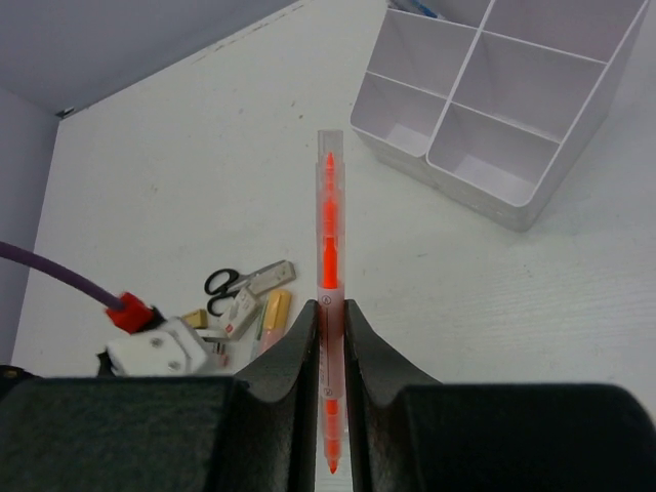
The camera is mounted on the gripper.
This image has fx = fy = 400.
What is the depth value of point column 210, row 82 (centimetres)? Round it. 63 cm
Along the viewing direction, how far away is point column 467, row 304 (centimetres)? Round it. 37 cm
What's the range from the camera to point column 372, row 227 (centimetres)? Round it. 43 cm
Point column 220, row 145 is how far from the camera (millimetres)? 577 mm
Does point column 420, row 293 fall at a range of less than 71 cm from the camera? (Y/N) Y
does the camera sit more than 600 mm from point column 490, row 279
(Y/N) N
